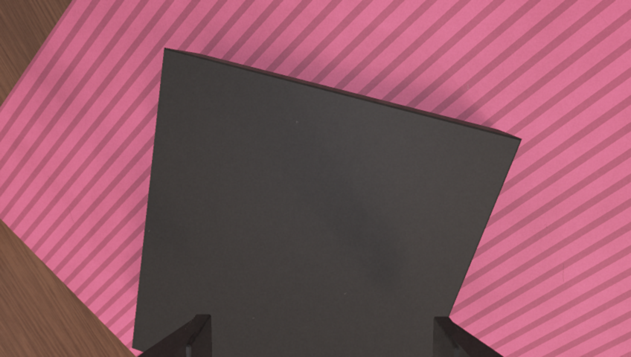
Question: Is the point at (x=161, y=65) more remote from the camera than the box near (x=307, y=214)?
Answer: yep

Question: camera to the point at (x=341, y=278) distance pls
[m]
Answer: approx. 0.171 metres

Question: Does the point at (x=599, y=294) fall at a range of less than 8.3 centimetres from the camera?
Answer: nope

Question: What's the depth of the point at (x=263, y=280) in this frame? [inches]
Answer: approx. 7.1 inches

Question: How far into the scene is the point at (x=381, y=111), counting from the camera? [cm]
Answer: approx. 14.9 centimetres

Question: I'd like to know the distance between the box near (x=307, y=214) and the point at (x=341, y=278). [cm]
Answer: approx. 3.5 centimetres

